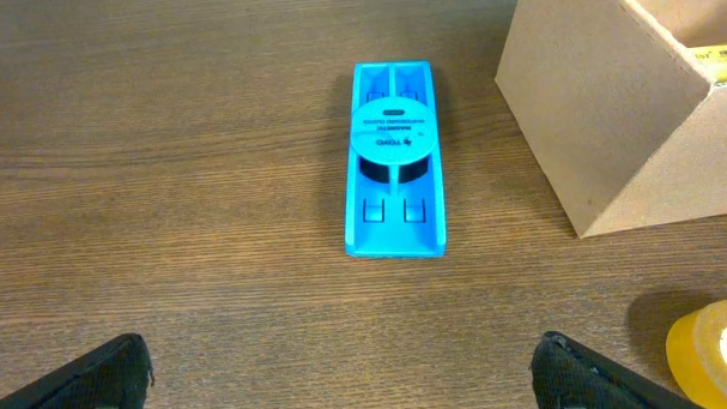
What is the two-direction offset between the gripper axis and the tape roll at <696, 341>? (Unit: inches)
Right: 5.8in; down: 1.8in
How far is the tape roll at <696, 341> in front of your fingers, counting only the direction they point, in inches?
Around 2.0in
